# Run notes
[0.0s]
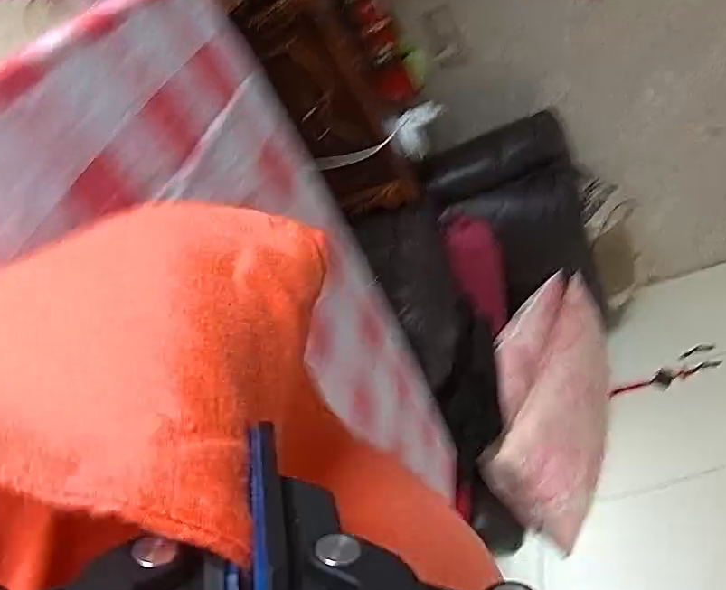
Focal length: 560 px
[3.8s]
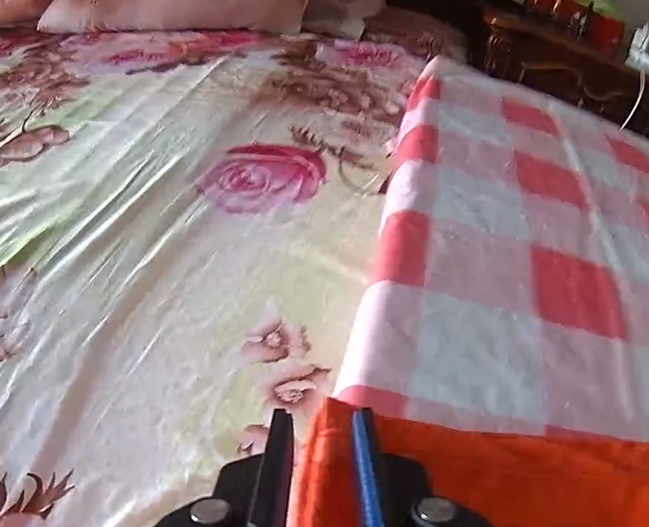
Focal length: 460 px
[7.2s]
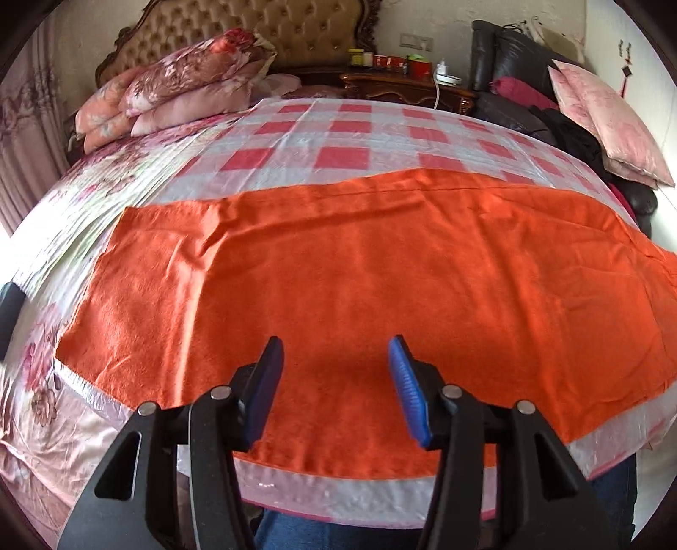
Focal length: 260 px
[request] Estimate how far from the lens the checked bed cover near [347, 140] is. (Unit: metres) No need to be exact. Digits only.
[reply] 0.3
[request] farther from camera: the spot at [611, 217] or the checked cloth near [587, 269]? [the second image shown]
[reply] spot at [611, 217]
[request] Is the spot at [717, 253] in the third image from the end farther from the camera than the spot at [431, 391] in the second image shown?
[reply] Yep
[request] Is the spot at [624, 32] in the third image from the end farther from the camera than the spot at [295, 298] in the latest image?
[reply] Yep
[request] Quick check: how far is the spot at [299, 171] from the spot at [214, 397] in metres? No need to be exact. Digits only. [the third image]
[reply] 0.2
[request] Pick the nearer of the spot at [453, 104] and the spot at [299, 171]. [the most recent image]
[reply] spot at [299, 171]
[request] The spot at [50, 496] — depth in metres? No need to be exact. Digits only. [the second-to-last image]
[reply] 0.2
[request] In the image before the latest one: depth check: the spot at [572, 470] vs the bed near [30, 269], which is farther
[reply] bed near [30, 269]
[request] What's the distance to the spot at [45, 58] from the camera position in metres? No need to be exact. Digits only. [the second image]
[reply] 0.7
